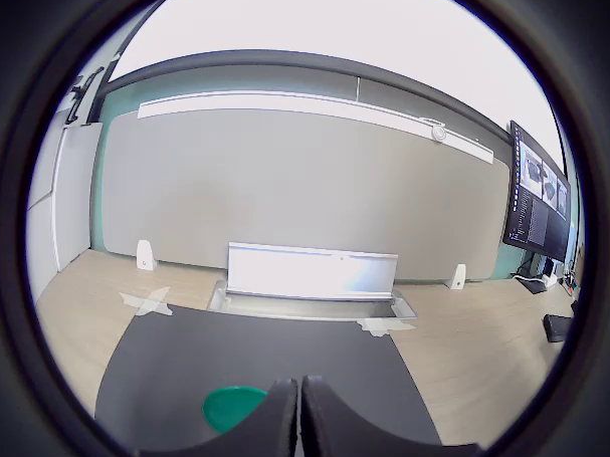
Q: Using depth, how far is the spot at (204, 246) from the spot at (355, 141)? Tell me briefly.
A: They're about 33.0 centimeters apart.
Q: which of the spot at (111, 314) and the spot at (195, 244) does the camera see from farther away
Tell me briefly.
A: The spot at (195, 244) is the farther one.
Q: which is nearer, the spot at (458, 301) or the spot at (245, 29)
Tell me briefly.
A: I'd say the spot at (245, 29).
Q: what's the real distance the spot at (195, 244) to the spot at (111, 314)
Tell me briefly.
A: Close to 24.2 centimeters.
Q: Work out how far the spot at (511, 153) is from the spot at (458, 301). Tell me briefly.
A: I'd say 45.2 centimeters.
Q: Distance of the spot at (355, 141) from camera < 70 centimeters? (yes/no)
A: yes
